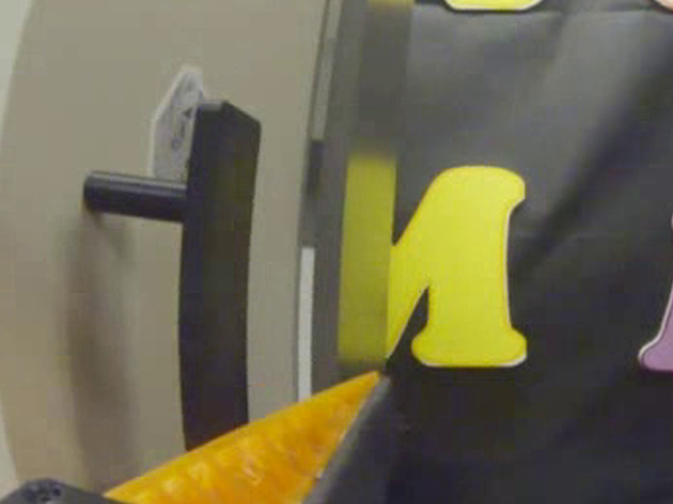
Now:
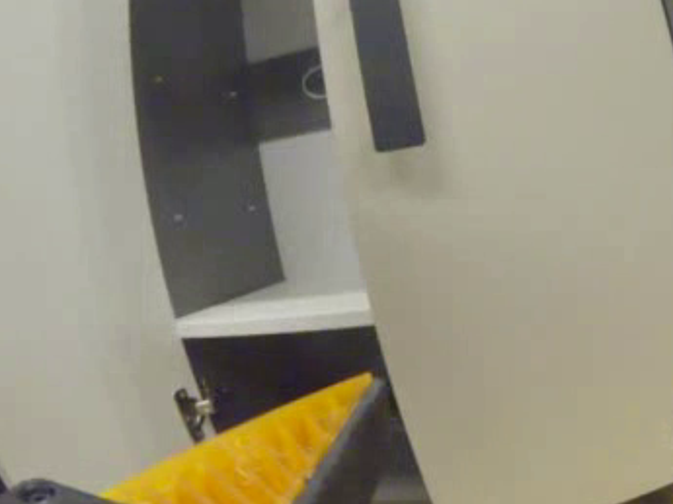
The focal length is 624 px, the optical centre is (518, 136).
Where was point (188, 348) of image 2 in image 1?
out of view
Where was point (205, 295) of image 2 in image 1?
out of view
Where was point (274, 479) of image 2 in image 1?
on the gripper
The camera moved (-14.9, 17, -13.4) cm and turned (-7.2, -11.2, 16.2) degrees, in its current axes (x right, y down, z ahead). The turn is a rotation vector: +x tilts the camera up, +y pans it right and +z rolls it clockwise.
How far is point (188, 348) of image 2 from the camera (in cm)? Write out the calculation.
In image 1: out of view, so can't triangulate
Depth ≈ 53.1 cm
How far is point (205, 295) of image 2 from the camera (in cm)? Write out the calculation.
In image 1: out of view, so can't triangulate
Depth ≈ 59.5 cm
